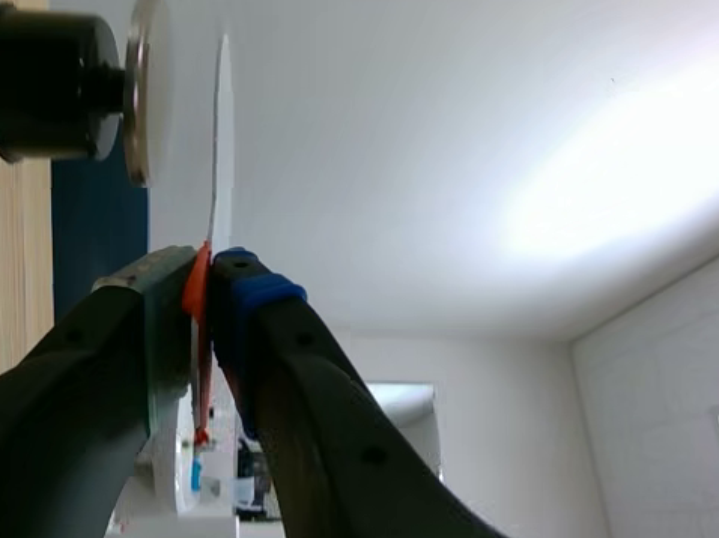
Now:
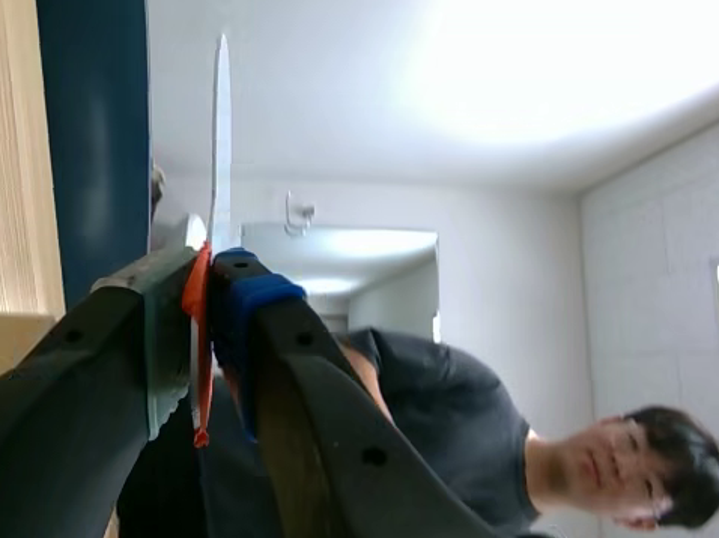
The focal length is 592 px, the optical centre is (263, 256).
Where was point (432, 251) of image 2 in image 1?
[430, 404]
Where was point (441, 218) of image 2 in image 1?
[439, 369]
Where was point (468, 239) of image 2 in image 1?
[465, 390]
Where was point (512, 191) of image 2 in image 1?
[504, 340]
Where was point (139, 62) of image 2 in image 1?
[140, 234]
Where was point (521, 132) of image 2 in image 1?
[506, 284]
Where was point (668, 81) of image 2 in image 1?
[638, 235]
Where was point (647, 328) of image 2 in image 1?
[660, 482]
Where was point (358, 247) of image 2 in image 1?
hidden
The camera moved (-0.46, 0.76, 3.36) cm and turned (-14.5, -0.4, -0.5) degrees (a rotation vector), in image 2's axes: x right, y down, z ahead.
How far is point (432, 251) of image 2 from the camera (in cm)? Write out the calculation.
In image 1: (430, 404)
Lens distortion: small
Corrected for the turn = (430, 404) rotated by (14.5, 0.4, 0.5) degrees = (429, 253)
Parallax in x = 429 - 432 = -3 px, too small to triangulate
Estimated depth ≈ 284.8 cm
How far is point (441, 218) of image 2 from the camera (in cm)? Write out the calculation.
In image 1: (439, 369)
Lens distortion: small
Corrected for the turn = (439, 369) rotated by (14.5, 0.4, 0.5) degrees = (440, 219)
Parallax in x = 440 - 441 = -1 px, too small to triangulate
Estimated depth ≈ 282.6 cm
